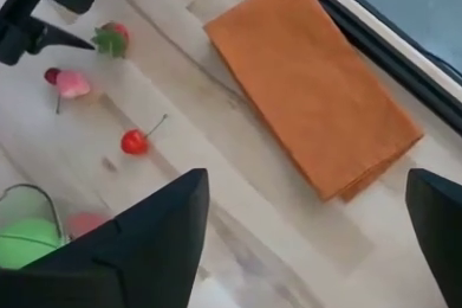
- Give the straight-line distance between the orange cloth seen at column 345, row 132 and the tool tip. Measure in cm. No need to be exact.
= 28
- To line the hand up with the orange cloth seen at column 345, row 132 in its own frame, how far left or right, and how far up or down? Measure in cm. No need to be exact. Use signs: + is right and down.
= [5, 9]
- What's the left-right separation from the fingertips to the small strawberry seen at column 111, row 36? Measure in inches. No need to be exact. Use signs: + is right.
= -8
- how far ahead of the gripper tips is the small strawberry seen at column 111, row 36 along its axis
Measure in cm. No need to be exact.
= 32
